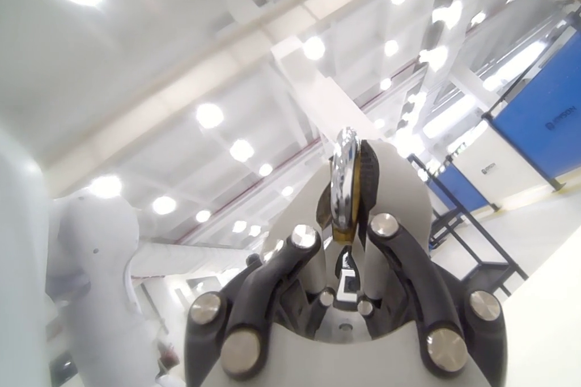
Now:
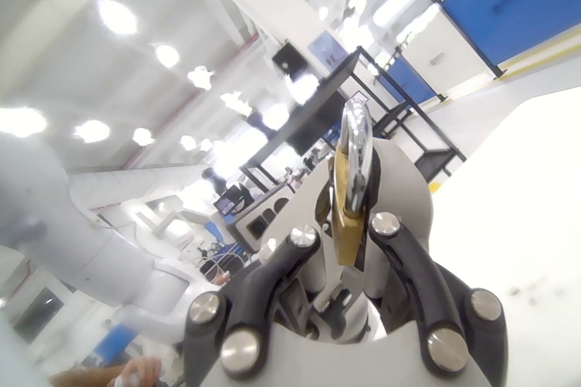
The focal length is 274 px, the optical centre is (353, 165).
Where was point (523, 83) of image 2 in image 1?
out of view
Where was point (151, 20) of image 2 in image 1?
[235, 121]
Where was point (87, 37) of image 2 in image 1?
[182, 128]
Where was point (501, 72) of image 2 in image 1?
[560, 185]
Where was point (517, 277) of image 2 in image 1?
out of view
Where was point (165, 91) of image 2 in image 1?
[232, 178]
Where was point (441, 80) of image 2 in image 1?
[494, 189]
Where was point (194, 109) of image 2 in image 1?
[252, 196]
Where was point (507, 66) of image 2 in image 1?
[566, 179]
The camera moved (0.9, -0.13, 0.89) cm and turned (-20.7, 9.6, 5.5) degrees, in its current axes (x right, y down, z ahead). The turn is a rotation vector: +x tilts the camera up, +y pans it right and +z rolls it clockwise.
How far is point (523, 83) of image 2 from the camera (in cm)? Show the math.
Same point in image 1: out of view, so can't triangulate
Depth by eye ≈ 239.2 cm
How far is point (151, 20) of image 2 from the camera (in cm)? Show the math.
Same point in image 1: (235, 121)
Lens distortion: too large to triangulate
Depth by eye ≈ 336.4 cm
